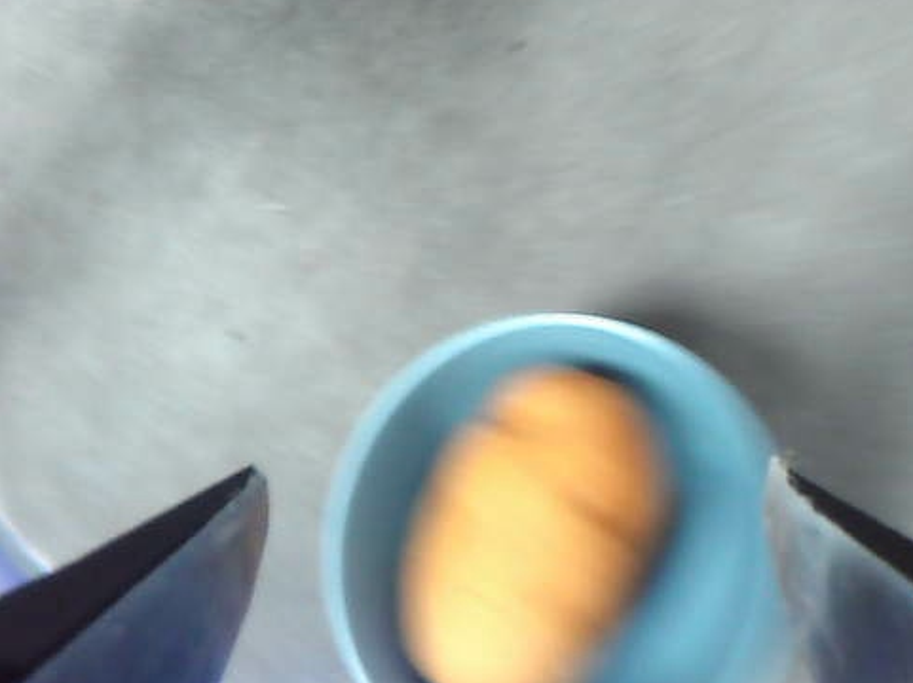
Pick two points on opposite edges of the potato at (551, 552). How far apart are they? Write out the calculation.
Physical size ≈ 6.9 cm
Edges: (427, 482), (633, 599)
Size in pixels = √((633 − 427)² + (599 − 482)²) = 237 px
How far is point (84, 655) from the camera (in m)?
0.063
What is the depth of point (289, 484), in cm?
30.5
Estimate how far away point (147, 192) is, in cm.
35.2
